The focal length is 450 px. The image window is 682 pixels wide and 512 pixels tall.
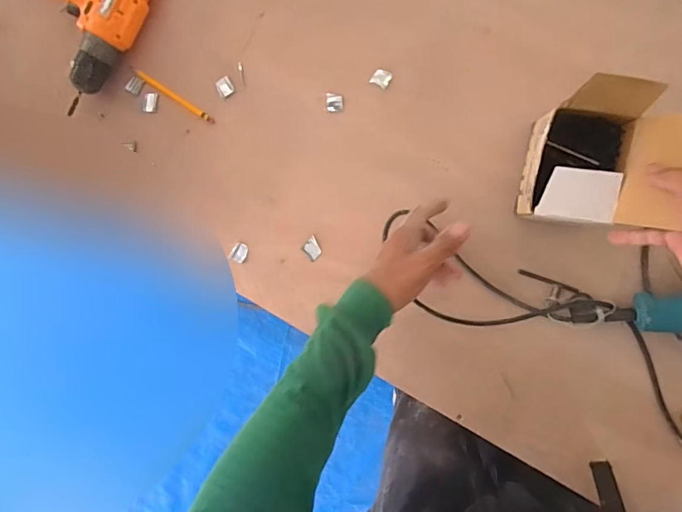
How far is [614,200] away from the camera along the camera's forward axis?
500mm

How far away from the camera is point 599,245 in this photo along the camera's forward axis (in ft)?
1.865

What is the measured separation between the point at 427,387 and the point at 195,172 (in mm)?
431

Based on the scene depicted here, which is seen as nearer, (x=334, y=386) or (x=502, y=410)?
(x=334, y=386)

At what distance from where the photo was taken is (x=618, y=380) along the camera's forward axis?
0.587 meters

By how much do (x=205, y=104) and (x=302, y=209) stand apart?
0.632 ft

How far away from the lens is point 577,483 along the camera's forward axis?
0.600m

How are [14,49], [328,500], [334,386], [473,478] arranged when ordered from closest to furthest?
[334,386]
[473,478]
[14,49]
[328,500]

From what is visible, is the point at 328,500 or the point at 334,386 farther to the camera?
the point at 328,500

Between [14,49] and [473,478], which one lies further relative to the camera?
[14,49]

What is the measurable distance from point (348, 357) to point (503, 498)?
29.2 centimetres

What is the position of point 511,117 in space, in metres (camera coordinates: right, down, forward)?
(0.215, -0.175, 0.573)

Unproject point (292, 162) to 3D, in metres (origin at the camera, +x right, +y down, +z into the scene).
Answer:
(-0.065, -0.127, 0.614)

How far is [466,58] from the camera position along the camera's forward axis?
580 mm

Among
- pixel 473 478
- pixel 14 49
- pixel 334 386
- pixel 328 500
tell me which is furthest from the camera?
pixel 328 500

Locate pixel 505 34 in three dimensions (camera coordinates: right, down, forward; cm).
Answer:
(20.8, -28.0, 57.3)

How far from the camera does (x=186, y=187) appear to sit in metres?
0.623

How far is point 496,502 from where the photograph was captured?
0.536 metres

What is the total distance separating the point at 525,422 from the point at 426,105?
442mm

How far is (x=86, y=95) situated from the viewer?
615 millimetres

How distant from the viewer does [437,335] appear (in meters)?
0.594

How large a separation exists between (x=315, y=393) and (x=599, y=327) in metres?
0.395

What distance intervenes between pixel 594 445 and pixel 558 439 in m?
0.043
